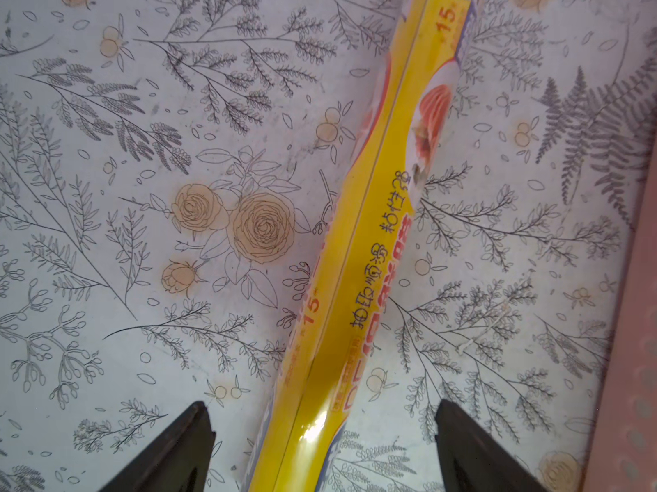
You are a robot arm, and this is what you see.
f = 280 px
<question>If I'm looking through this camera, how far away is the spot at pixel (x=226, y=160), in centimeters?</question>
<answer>I'd say 16cm.</answer>
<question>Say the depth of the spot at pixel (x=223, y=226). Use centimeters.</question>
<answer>It's roughly 16cm from the lens.</answer>
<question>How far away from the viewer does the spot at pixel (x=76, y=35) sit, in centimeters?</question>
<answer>It's 17cm away.</answer>
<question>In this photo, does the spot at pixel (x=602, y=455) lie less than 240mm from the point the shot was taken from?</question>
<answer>Yes</answer>
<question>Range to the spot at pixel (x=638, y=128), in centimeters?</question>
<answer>Around 16cm.</answer>
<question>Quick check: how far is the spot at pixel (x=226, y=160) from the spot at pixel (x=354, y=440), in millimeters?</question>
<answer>171mm or so.</answer>
